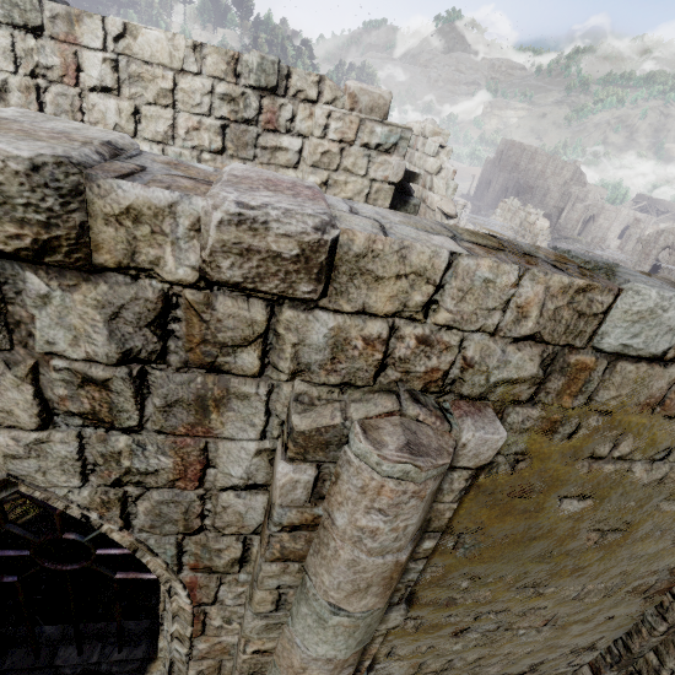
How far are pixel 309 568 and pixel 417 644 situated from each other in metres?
2.65

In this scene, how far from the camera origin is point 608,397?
2720 mm

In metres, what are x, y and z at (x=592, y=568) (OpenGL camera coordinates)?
(2.72, -2.47, -4.05)

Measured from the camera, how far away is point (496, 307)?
2.19m

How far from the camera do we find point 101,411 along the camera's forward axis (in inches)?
85.8

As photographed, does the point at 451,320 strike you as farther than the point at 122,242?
Yes

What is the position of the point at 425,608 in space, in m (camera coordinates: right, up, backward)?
(0.88, -2.71, -3.88)

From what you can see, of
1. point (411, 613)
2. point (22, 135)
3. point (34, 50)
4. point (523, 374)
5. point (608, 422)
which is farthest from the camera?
point (34, 50)

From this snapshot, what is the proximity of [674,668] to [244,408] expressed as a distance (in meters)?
6.88

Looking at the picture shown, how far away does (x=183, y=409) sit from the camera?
2.25 m

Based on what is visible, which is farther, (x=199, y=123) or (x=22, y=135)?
(x=199, y=123)

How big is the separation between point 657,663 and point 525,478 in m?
4.91

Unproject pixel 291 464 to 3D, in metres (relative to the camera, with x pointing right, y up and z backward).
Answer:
(-0.26, -0.73, -2.27)

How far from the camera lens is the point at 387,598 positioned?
262cm

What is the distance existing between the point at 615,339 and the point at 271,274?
83.9 inches

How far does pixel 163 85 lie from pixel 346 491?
16.7 ft

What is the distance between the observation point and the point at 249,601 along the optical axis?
10.0 ft

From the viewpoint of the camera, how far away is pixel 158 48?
15.1ft

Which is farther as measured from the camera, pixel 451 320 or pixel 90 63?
pixel 90 63

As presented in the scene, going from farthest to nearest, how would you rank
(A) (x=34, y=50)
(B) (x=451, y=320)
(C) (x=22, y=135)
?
(A) (x=34, y=50) > (B) (x=451, y=320) > (C) (x=22, y=135)

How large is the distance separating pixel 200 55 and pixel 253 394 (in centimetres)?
451

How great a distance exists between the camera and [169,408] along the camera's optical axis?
223 cm

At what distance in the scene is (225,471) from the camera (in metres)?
2.54
